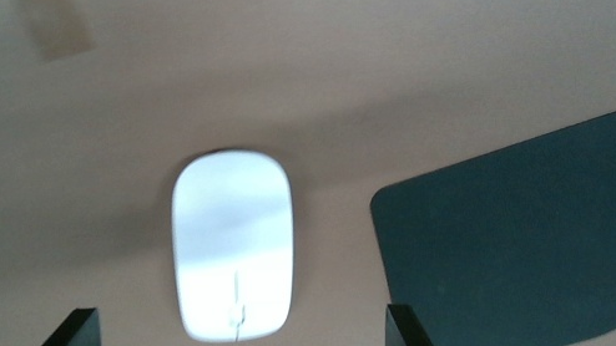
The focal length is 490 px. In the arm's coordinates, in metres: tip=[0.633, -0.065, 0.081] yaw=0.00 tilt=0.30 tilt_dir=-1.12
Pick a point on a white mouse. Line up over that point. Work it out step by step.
White mouse: at (231, 196)
Spot straight below the gripper: (232, 201)
Gap right in the image ≈ 0.000 m
Gap up in the image ≈ 0.002 m
Image right, in the arm's axes = (cos(yaw), sin(yaw)) = (cos(0.00), sin(0.00)) = (1.000, 0.000)
Image up, in the arm's axes = (-sin(yaw), cos(yaw)) = (0.000, 1.000)
Move = gap right × image right + gap up × image up = 0.000 × (1.000, 0.000) + 0.002 × (0.000, 1.000) = (0.000, 0.002) m
Target = tip + move = (0.633, -0.065) + (0.000, 0.002) = (0.633, -0.063) m
Distance to move = √(0.000² + 0.002²) = 0.002 m
Lined up to begin with (within 0.02 m)? 0.002 < 0.02, so yes
